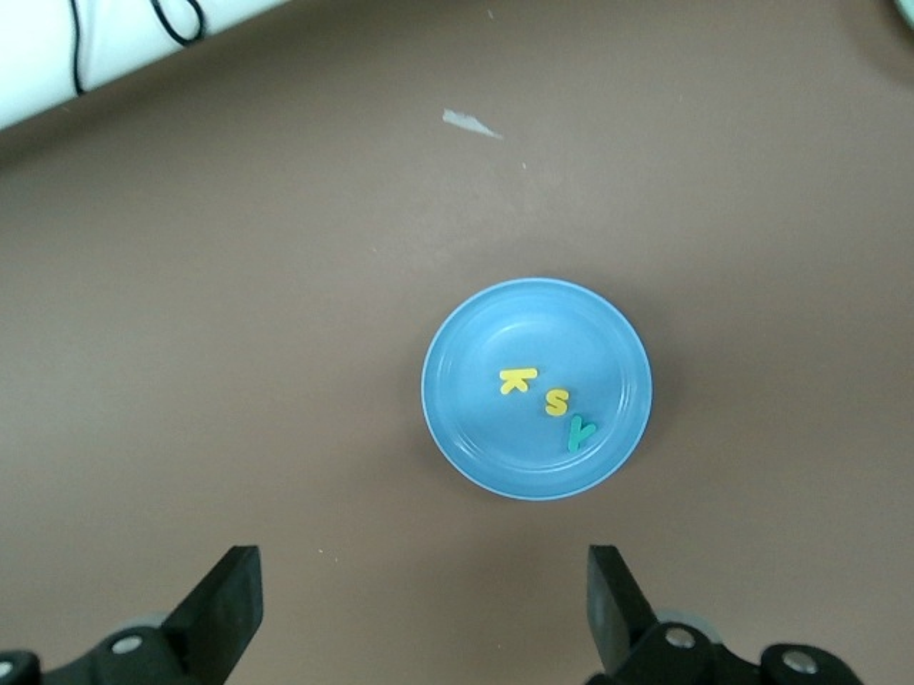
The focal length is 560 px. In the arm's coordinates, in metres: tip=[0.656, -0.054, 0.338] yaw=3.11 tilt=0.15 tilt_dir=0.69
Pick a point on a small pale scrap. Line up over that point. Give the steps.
Small pale scrap: at (452, 117)
Where the gripper would land: (493, 347)
Gap right in the image: about -0.036 m
Gap up in the image: about 0.198 m
Image right, in the arm's axes = (cos(yaw), sin(yaw)) = (cos(3.11), sin(3.11)) = (-1.000, 0.032)
Image up, in the arm's axes = (-sin(yaw), cos(yaw)) = (-0.032, -1.000)
Move = gap right * image right + gap up * image up = -0.036 * (-1.000, 0.032) + 0.198 * (-0.032, -1.000) = (0.030, -0.199) m
Goal = tip + move = (0.656, -0.054) + (0.030, -0.199) = (0.686, -0.253) m
Length of the move = sqrt(0.030^2 + (-0.199)^2) = 0.201 m
Lined up to begin with (within 0.02 m)? 0.201 >= 0.02, so no
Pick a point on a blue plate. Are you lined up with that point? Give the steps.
Blue plate: at (537, 370)
Where the gripper would land: (493, 347)
Gap right in the image: about 0.039 m
Gap up in the image: about -0.021 m
Image right, in the arm's axes = (cos(yaw), sin(yaw)) = (cos(3.11), sin(3.11)) = (-1.000, 0.032)
Image up, in the arm's axes = (-sin(yaw), cos(yaw)) = (-0.032, -1.000)
Move = gap right * image right + gap up * image up = 0.039 * (-1.000, 0.032) + (-0.021) * (-0.032, -1.000) = (-0.038, 0.022) m
Goal = tip + move = (0.656, -0.054) + (-0.038, 0.022) = (0.618, -0.032) m
Length of the move = sqrt((-0.038)^2 + 0.022^2) = 0.044 m
Lined up (within 0.02 m)? 0.044 >= 0.02, so no
